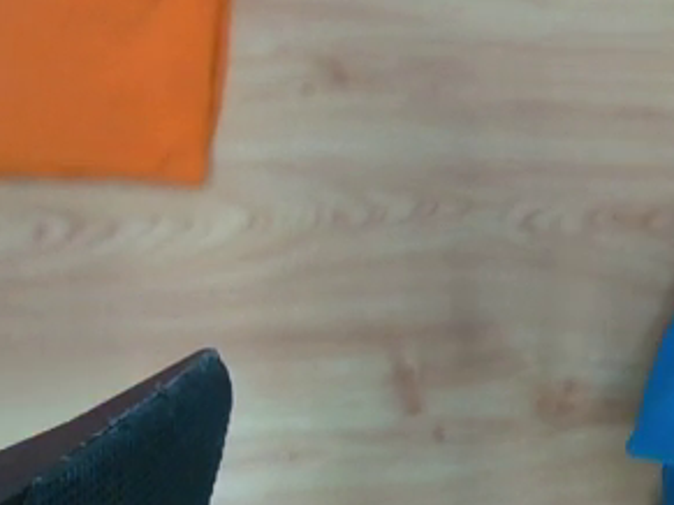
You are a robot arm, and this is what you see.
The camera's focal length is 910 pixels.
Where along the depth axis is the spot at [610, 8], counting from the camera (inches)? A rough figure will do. 21
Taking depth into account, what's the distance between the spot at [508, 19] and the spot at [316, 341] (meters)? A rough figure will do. 0.23
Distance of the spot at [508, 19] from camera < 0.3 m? No
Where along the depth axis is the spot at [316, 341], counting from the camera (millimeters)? 486
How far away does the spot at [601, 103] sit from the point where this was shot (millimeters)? 529
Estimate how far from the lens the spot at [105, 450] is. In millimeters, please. 107
